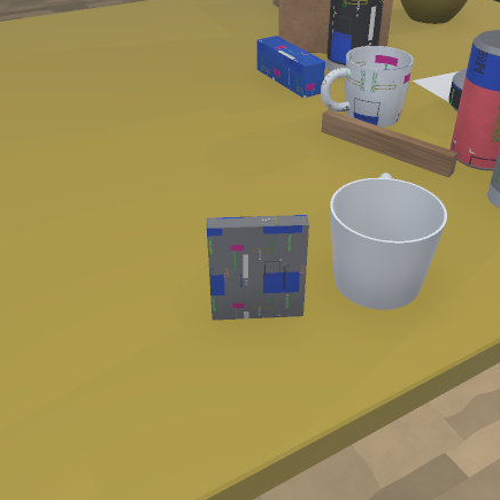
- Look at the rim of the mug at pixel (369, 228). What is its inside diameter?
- 8 cm
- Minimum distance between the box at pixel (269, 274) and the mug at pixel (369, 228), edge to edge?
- 3 cm
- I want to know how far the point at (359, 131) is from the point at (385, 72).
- 7 cm
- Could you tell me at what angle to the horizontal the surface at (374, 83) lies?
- 88°
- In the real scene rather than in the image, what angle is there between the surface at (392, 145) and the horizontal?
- 90°
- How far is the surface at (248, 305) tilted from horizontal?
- 90°
